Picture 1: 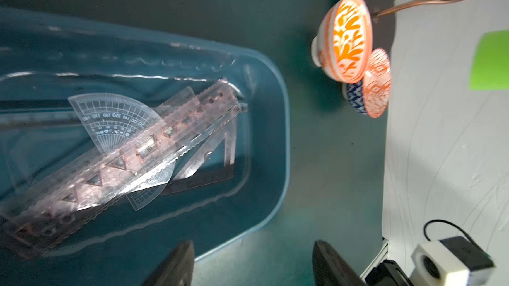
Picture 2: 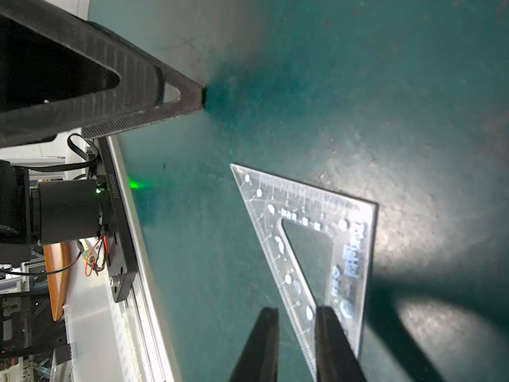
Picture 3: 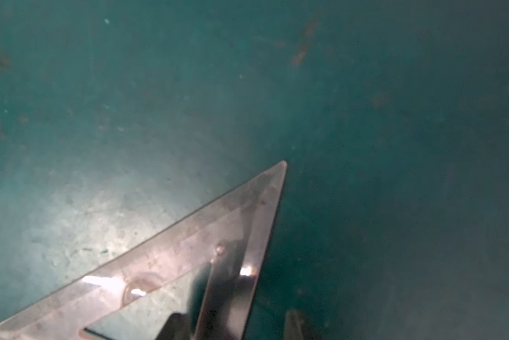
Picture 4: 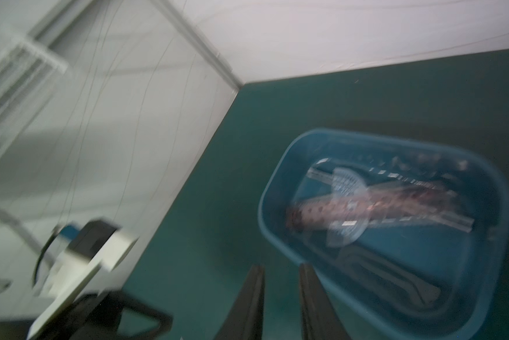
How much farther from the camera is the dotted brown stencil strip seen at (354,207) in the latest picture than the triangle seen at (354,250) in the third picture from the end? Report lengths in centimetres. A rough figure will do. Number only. 18
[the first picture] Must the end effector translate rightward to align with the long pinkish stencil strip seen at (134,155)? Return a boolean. False
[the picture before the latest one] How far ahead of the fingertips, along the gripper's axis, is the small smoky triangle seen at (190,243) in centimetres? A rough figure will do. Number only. 2
